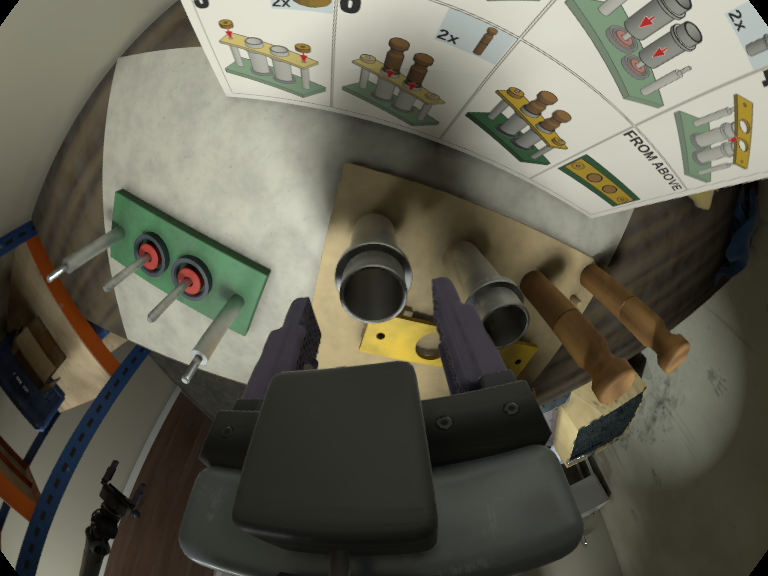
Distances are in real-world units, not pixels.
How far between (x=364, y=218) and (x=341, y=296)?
0.110 m

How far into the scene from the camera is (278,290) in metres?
0.308

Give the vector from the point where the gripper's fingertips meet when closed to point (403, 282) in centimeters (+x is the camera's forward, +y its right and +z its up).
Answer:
(0.5, 1.7, 1.5)

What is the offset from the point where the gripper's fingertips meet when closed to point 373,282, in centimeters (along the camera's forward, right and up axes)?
(6.2, -0.2, 1.6)

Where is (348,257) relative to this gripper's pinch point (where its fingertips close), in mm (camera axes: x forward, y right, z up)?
(20, -17, 31)

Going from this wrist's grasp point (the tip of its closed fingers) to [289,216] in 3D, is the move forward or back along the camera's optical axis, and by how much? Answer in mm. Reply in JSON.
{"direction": "forward", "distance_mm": 109}

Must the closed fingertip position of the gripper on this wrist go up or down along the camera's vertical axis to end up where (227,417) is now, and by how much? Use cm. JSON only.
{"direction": "down", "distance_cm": 2.8}

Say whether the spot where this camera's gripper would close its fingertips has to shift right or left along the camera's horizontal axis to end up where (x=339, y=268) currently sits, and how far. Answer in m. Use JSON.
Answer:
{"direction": "left", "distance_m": 0.023}

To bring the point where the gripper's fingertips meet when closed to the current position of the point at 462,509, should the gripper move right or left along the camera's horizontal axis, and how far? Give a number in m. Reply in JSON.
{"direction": "right", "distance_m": 0.022}

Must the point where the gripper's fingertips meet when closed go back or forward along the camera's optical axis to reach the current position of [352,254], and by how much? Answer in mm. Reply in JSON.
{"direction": "forward", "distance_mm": 19}

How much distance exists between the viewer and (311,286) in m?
0.307

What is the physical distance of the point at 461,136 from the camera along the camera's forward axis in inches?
8.31

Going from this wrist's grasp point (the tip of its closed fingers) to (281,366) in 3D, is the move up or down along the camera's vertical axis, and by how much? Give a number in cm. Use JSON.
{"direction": "down", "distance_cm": 2.0}

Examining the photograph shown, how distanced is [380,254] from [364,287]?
0.045 m

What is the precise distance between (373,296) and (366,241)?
1.73 inches

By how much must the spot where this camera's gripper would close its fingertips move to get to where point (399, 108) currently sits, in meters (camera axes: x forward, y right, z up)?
(0.036, 0.019, 0.156)

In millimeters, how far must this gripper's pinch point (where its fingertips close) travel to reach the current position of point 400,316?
146

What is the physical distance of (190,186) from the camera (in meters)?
0.241

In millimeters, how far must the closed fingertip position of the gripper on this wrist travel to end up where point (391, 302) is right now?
31

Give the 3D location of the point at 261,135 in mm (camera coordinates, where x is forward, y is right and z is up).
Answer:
(224, -118, 147)
